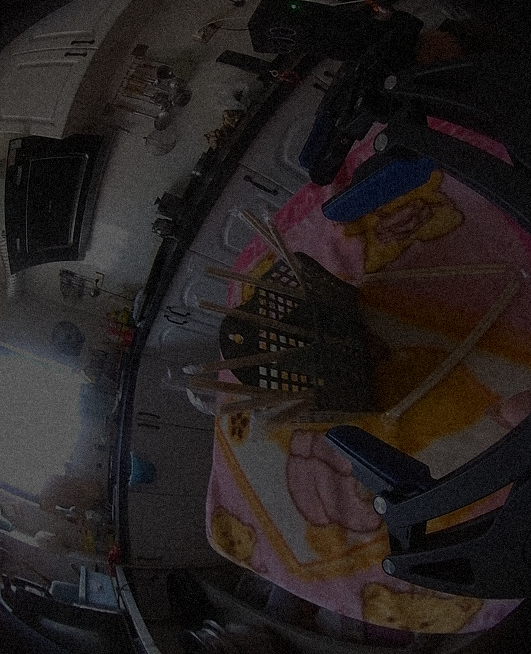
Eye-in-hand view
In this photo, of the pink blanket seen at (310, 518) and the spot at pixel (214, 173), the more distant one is the spot at pixel (214, 173).
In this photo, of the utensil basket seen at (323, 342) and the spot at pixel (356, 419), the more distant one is the spot at pixel (356, 419).
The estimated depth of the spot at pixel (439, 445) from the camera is 6.9 inches.
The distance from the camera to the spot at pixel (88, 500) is 42.0 inches.
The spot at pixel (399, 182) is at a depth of 2.8 inches.
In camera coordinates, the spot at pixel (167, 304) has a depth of 45.3 inches.
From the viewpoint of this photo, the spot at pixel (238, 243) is 36.5 inches away.
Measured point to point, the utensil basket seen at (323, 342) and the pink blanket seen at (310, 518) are 9.7 inches apart.
